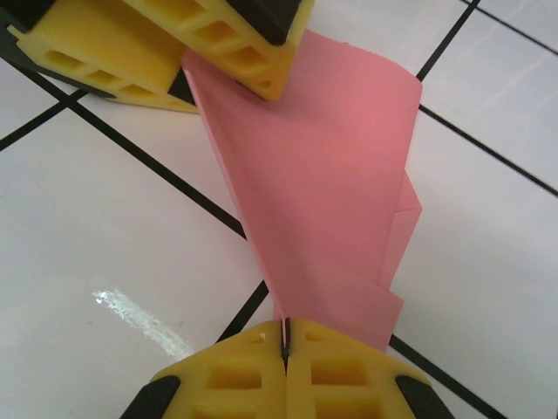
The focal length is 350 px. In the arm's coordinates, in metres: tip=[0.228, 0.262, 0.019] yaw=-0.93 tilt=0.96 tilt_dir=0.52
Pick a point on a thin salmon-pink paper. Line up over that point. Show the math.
Thin salmon-pink paper: at (312, 161)
Where the gripper would land: (279, 346)
Error right in the image: about 0.013 m
Error up in the image: about 0.065 m
Image right, in the arm's axes = (cos(yaw), sin(yaw)) = (cos(-0.93), sin(-0.93)) = (0.598, -0.802)
Image up, in the arm's axes = (-sin(yaw), cos(yaw)) = (0.802, 0.598)
Move = error right * image right + error up * image up = 0.013 * (0.598, -0.802) + 0.065 * (0.802, 0.598) = (0.060, 0.028) m
Goal = tip + move = (0.228, 0.262) + (0.060, 0.028) = (0.288, 0.290) m
Distance to move = sqrt(0.060^2 + 0.028^2) = 0.066 m
Lined up to begin with (within 0.02 m)? 0.066 >= 0.02, so no
